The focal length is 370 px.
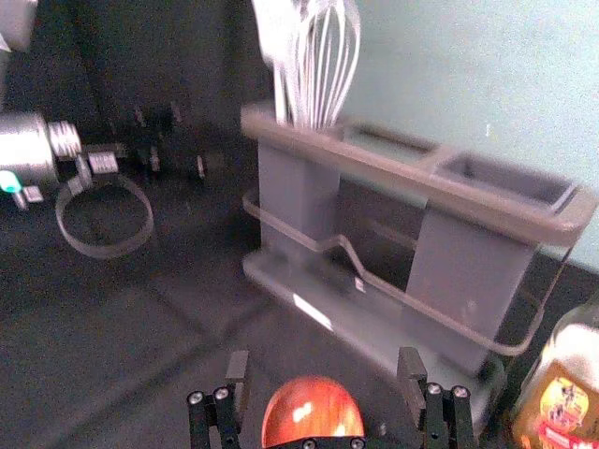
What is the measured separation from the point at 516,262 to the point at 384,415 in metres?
0.142

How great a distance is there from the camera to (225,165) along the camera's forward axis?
610 millimetres

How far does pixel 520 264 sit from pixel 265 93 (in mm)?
821

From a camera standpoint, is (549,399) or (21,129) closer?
(549,399)

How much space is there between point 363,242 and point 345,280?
95 mm

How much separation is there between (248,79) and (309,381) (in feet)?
2.550

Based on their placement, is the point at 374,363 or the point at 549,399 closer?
the point at 549,399

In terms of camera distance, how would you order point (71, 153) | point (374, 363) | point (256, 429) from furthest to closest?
1. point (71, 153)
2. point (374, 363)
3. point (256, 429)

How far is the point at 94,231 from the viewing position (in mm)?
428

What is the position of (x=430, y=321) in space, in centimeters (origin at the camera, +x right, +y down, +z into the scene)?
(8.6, 6.3, 24.0)

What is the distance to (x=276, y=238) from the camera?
332 millimetres

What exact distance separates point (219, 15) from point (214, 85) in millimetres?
142

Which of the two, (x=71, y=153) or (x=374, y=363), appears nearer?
(x=374, y=363)

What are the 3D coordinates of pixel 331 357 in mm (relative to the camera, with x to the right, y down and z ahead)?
(26, 105, 292)

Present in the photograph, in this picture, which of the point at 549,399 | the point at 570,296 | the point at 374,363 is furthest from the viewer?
the point at 570,296

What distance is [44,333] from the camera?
308mm

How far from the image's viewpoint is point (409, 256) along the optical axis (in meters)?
0.416

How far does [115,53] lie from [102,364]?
644mm

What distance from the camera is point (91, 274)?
0.367 meters

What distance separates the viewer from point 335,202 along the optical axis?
0.316 meters

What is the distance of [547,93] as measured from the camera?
24.11 inches

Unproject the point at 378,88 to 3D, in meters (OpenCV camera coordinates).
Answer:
(0.178, -0.306, 0.819)

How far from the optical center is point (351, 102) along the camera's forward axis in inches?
34.67
